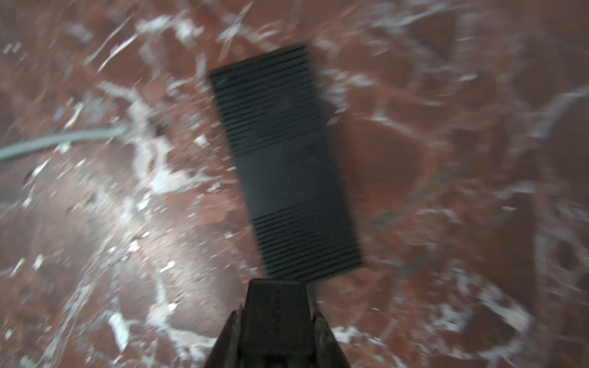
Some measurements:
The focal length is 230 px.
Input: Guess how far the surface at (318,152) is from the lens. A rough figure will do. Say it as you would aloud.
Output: fifteen centimetres
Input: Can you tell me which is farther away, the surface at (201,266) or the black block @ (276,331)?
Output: the surface at (201,266)
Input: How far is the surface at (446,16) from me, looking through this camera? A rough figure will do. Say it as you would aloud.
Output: nineteen centimetres
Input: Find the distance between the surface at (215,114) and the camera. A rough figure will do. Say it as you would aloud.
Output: sixteen centimetres
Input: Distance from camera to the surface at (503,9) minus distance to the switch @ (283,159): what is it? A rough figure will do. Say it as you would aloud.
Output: five centimetres
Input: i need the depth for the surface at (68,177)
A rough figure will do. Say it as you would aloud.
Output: fifteen centimetres
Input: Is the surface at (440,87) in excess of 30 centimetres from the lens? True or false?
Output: false
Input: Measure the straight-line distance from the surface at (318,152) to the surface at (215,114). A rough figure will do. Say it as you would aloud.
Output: eight centimetres
